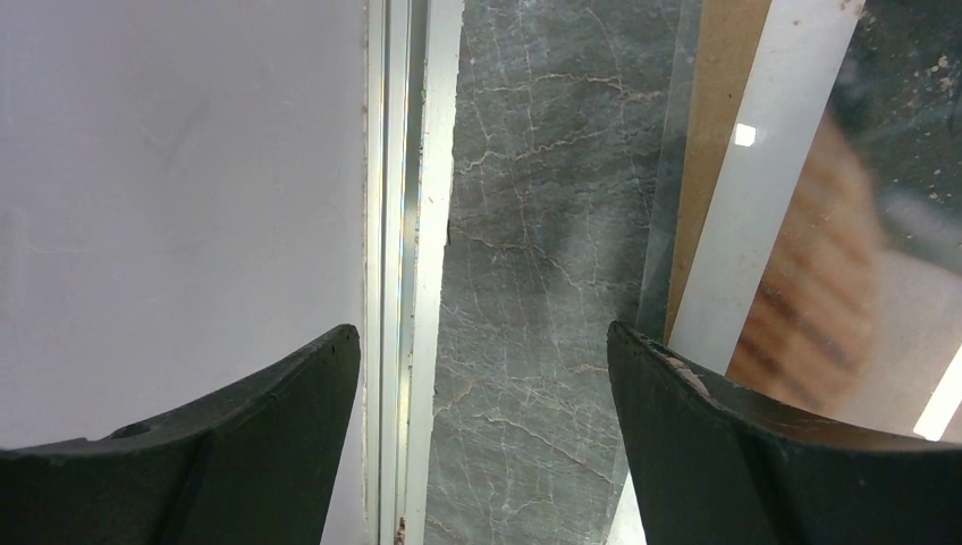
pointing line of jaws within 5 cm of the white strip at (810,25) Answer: No.
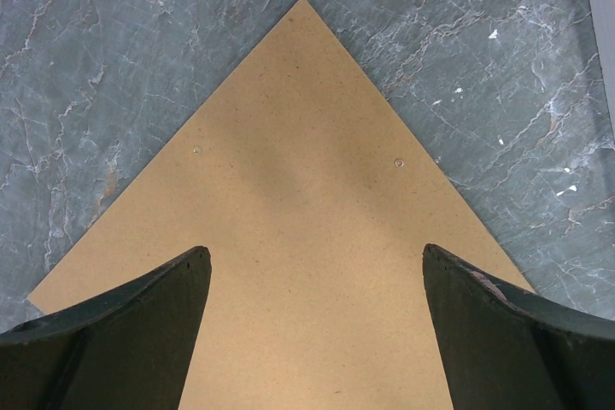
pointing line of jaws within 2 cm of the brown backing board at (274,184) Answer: No.
